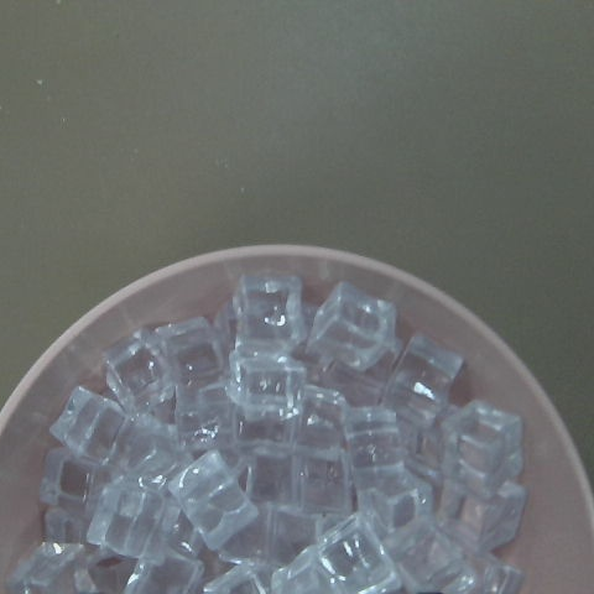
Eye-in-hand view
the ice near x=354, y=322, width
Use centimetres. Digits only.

2.9

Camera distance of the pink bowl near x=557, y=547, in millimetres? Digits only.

199

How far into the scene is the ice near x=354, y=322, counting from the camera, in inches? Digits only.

8.1

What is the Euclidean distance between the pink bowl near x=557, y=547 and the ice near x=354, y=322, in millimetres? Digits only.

104

